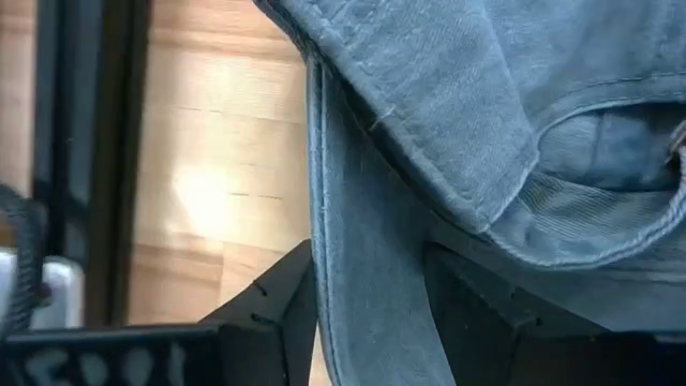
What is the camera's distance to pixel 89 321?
11.1cm

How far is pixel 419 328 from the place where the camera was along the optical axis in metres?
0.11

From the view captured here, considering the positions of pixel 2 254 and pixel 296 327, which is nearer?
pixel 296 327

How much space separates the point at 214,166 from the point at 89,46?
48 millimetres

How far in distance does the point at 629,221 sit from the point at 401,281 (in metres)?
0.07

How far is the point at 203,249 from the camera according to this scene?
0.402 ft

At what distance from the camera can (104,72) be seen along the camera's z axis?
4.07 inches

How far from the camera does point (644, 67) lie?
0.316 feet

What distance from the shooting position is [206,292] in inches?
4.93

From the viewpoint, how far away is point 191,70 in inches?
4.41

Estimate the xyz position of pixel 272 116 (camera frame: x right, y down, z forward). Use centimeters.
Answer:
(-2.3, -2.6, 11.1)

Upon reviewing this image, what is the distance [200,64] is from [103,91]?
3.0 cm

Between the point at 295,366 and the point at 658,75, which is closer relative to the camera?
the point at 295,366

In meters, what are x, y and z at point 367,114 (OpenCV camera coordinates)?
(0.005, -0.021, 0.087)

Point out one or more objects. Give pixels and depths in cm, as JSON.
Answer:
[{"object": "hat", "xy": [364, 267], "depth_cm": 10.3}, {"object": "crown", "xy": [483, 97], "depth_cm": 9.1}]

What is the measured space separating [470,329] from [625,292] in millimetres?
63

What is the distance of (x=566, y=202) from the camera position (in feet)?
0.33
